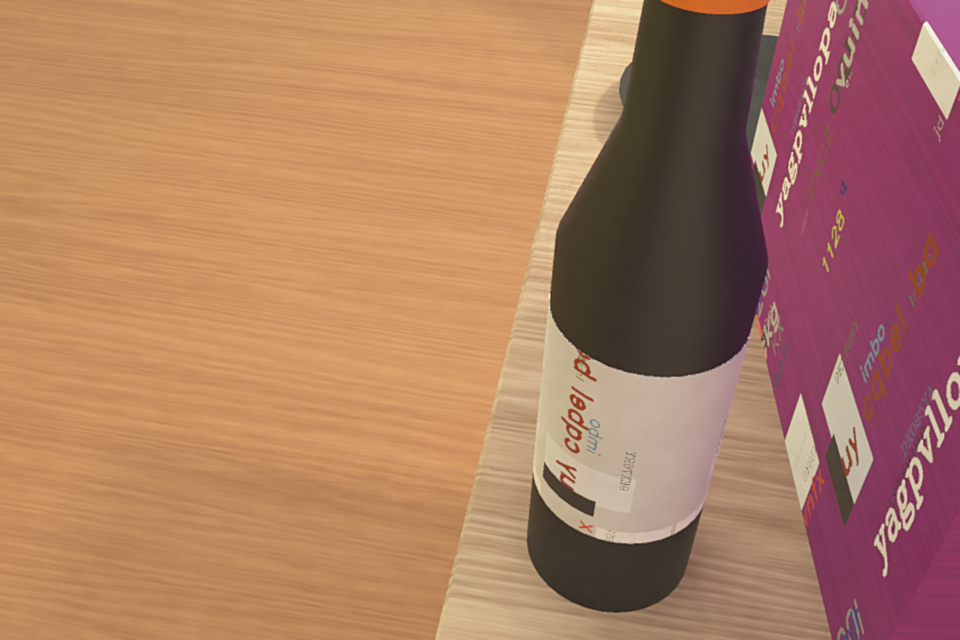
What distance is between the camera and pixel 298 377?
1.442 m

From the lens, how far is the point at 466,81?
2.101 meters

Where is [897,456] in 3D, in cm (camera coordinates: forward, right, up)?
(30.5, 12.4, -4.0)

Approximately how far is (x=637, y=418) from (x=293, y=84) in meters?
1.892

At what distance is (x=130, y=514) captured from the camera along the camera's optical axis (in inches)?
49.42

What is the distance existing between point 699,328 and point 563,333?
4.1 cm

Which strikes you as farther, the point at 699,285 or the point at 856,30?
the point at 856,30

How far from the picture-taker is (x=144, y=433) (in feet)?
4.445

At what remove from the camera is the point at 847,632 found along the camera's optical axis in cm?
33.9

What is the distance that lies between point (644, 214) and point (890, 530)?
0.129 metres

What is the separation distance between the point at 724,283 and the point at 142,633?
3.383 feet

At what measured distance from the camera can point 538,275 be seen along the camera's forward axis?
501mm

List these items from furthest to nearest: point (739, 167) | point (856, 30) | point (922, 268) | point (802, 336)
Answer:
point (802, 336), point (856, 30), point (922, 268), point (739, 167)

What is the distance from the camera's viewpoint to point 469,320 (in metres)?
1.544

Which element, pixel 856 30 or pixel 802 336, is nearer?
pixel 856 30

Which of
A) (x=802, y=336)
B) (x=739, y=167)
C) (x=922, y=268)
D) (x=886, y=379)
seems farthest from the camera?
(x=802, y=336)

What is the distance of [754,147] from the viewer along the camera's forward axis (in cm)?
50.1

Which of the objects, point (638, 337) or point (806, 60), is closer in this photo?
point (638, 337)

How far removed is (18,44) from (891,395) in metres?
2.234

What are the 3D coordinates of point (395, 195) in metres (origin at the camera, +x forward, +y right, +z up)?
(1.786, -0.147, 0.216)

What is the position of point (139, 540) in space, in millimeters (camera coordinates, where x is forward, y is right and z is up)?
(1227, -406, -263)

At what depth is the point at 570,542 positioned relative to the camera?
13.52 inches

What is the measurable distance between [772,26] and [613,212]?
1.686 ft
